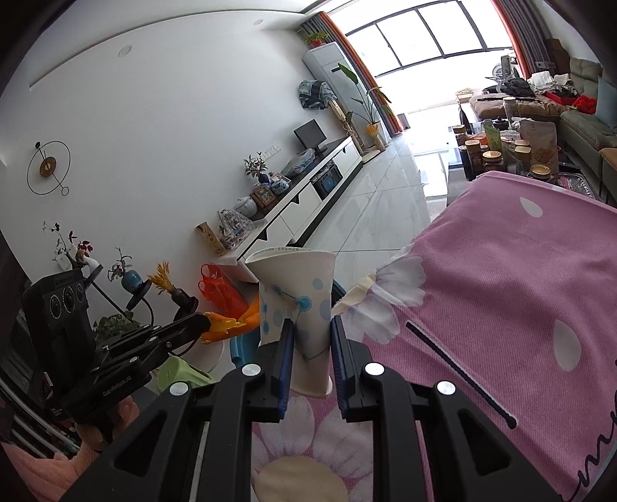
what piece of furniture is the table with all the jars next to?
The table with the jars is next to the sofa.

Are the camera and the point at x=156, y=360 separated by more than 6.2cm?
Yes.

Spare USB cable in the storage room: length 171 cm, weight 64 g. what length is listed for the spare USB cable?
171 cm

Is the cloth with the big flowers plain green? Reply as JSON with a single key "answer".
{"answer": "no"}

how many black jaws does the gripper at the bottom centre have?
It has two black jaws.

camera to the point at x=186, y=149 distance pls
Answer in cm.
Approximately 152.3cm.

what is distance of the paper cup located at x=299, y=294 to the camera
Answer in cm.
Approximately 11.2cm.

